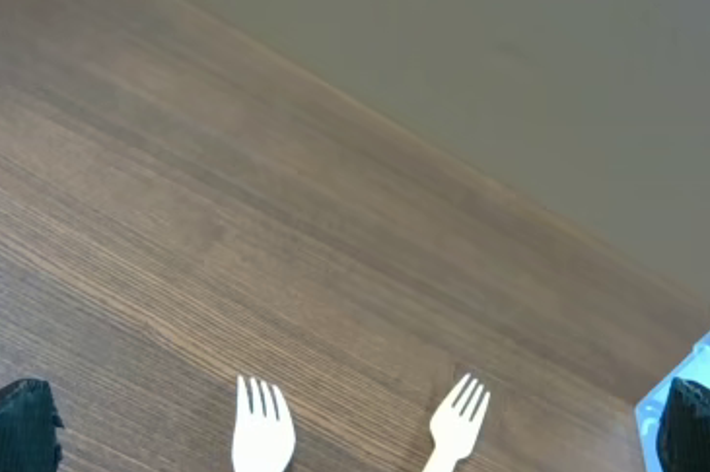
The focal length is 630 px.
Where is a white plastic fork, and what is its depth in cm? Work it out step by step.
Pixel: (263, 449)
Edge pixels: (231, 454), (289, 459)
Apparent span = √((289 − 231)² + (459 − 454)²) = 58 px
True span ≈ 2.5 cm
Distance = focal length × true span ÷ apparent span = 630 × 2.5 ÷ 58 = 27.2 cm
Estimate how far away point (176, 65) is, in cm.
51.4
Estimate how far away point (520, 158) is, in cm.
62.0
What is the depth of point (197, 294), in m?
0.34
